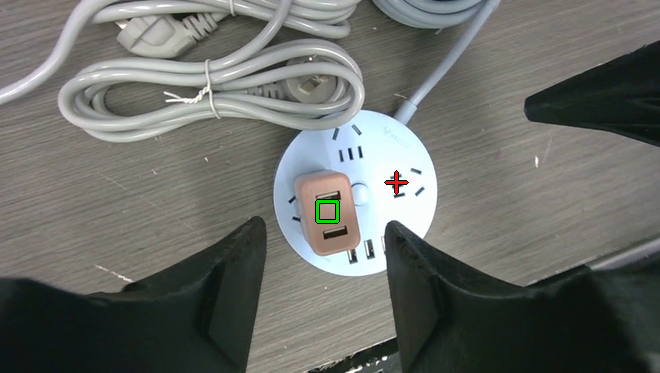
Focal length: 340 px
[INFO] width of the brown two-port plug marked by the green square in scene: 2.9 centimetres
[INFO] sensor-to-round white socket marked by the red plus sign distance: 21.9 centimetres
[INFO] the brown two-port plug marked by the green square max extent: 4.1 centimetres
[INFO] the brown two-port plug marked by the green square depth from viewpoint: 16.7 centimetres
